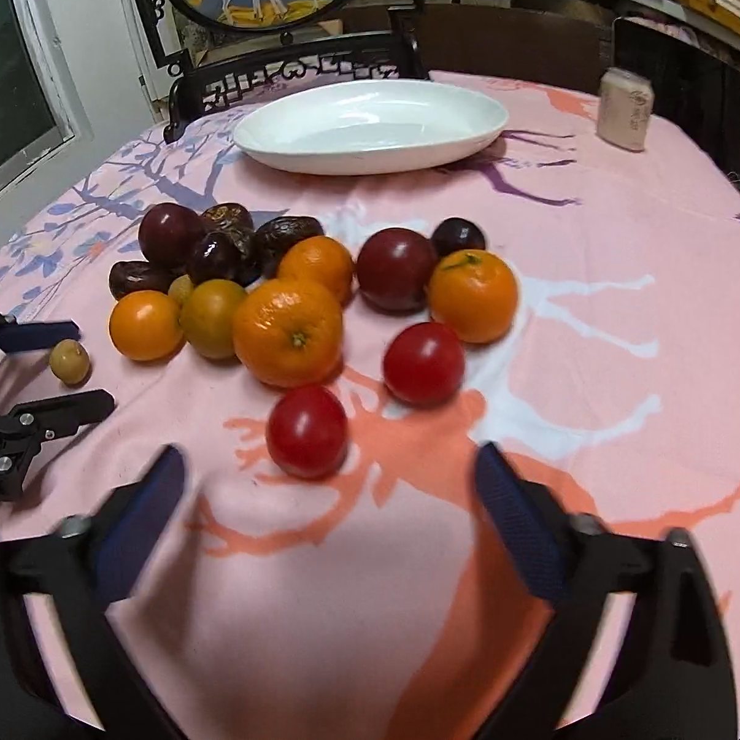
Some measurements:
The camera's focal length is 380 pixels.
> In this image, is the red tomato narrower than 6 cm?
yes
